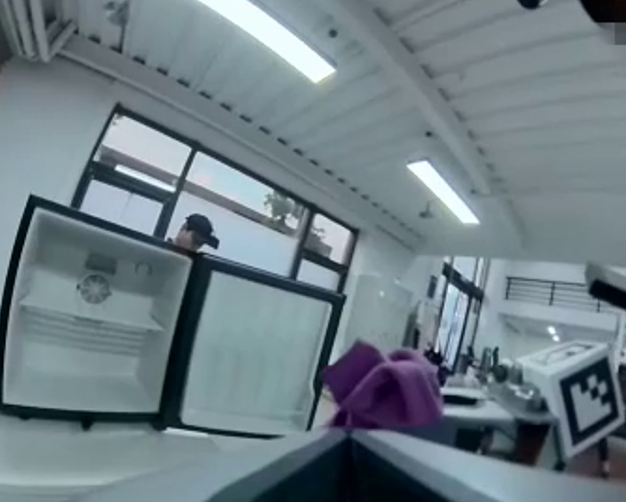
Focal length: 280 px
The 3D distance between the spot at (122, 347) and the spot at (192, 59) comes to 8 feet.
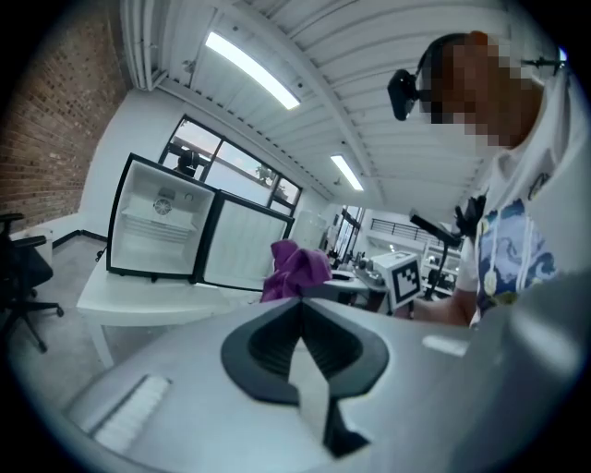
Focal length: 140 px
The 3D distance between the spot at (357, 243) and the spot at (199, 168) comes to 15 feet.
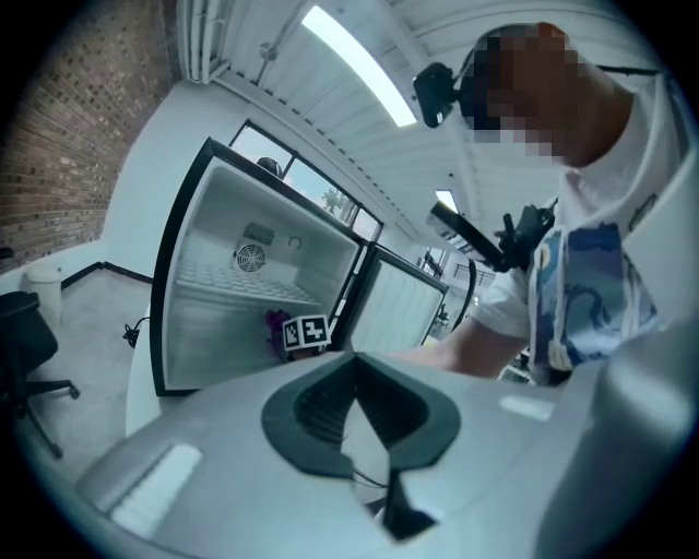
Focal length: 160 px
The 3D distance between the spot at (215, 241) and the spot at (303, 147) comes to 9 feet.
